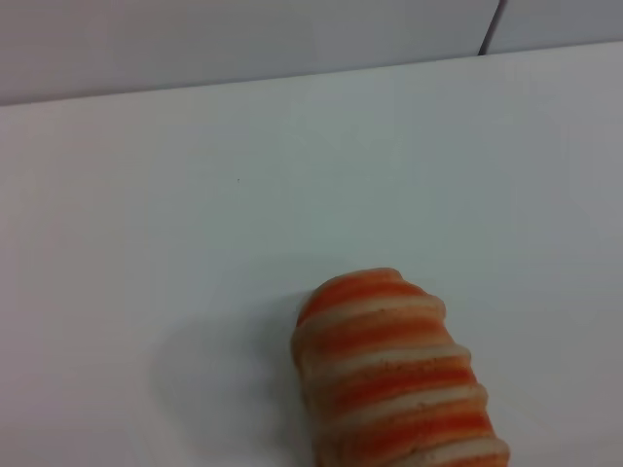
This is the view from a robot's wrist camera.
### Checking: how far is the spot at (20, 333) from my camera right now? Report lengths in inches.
10.4

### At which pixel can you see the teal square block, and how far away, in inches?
can't see any teal square block

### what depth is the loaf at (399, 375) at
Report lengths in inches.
8.0

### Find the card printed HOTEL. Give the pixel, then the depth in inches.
not in view

